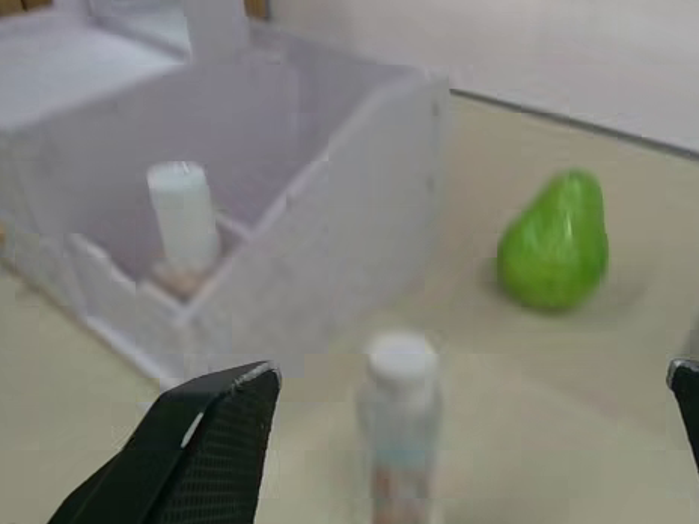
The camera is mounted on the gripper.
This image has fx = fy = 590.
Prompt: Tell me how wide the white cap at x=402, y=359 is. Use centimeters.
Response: 2.3 centimeters

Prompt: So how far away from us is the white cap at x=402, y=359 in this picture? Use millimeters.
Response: 196 millimeters

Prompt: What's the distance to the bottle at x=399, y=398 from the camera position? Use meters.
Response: 0.198 meters

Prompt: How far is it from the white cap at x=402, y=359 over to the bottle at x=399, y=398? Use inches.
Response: 0.5 inches

